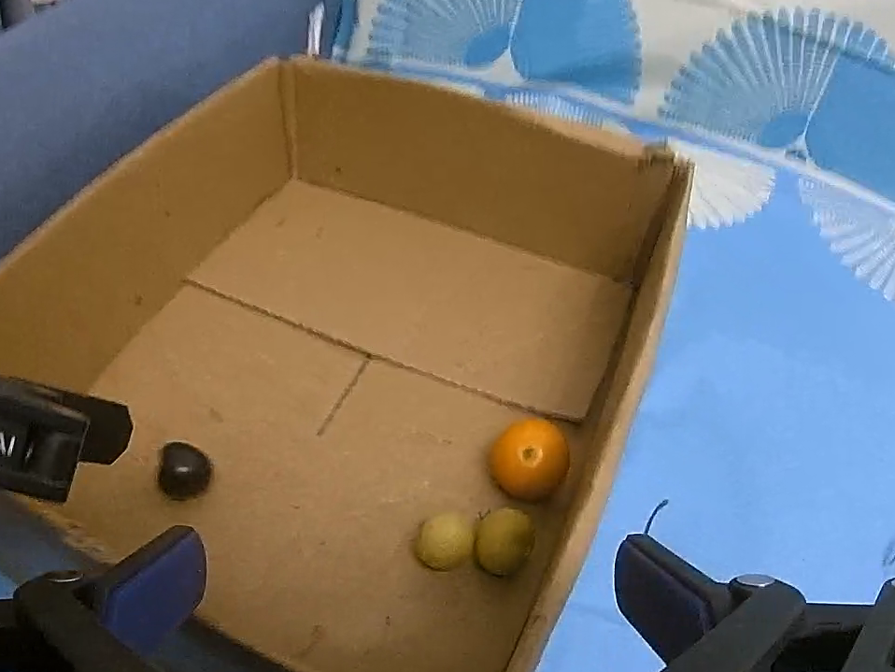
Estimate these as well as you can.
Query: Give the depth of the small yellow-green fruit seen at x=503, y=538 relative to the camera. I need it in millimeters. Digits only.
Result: 295
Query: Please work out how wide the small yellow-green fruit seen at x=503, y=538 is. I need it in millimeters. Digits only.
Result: 26
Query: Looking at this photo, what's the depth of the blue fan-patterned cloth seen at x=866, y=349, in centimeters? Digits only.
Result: 44.0
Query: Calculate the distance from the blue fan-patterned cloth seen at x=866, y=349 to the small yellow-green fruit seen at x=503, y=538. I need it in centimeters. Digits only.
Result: 34.3
